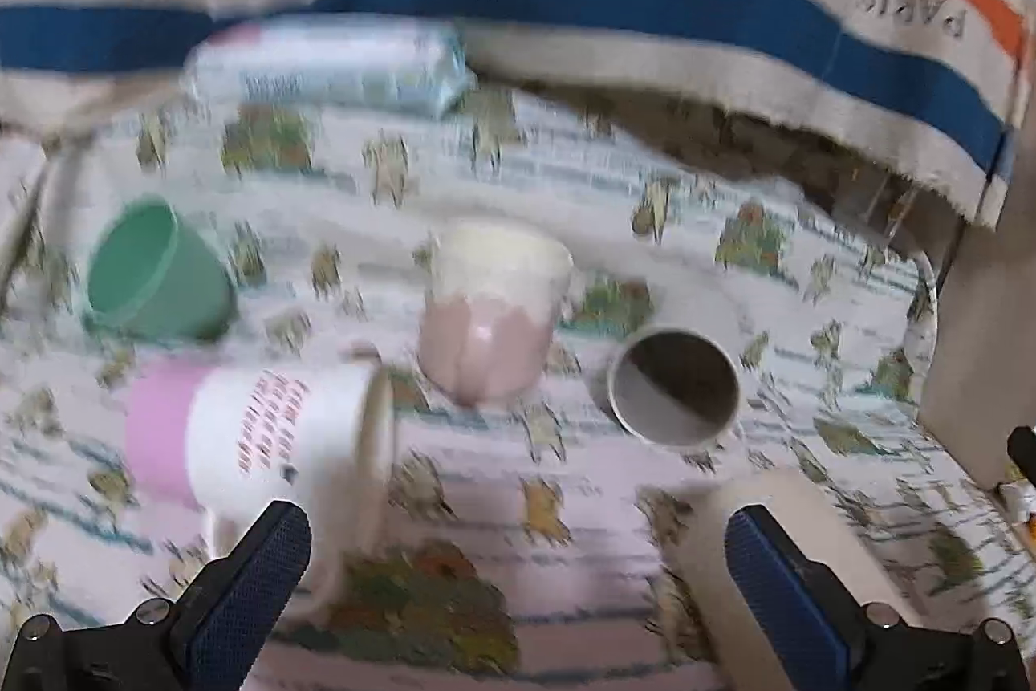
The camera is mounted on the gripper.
<question>If this photo were flipped horizontally, left to right, would the grey mug at (674,390) be on the left or right side of the green cup?
A) right
B) left</question>
<answer>B</answer>
<question>To drag a selection box from the center of the grey mug at (674,390) to the center of the green cup in top-origin pixel coordinates, would the y displacement be negative or positive?
A) negative
B) positive</question>
<answer>A</answer>
<question>If the photo is cropped starting at the upper edge, would the grey mug at (674,390) be removed before the green cup?
A) yes
B) no</question>
<answer>B</answer>
<question>Would a person facing the camera see the small pink mug at (489,318) to the right of the green cup?
A) yes
B) no</question>
<answer>B</answer>
<question>Once the image is turned upside down by a half-turn rotation, is the small pink mug at (489,318) on the left or right of the grey mug at (674,390)?
A) left
B) right</question>
<answer>B</answer>
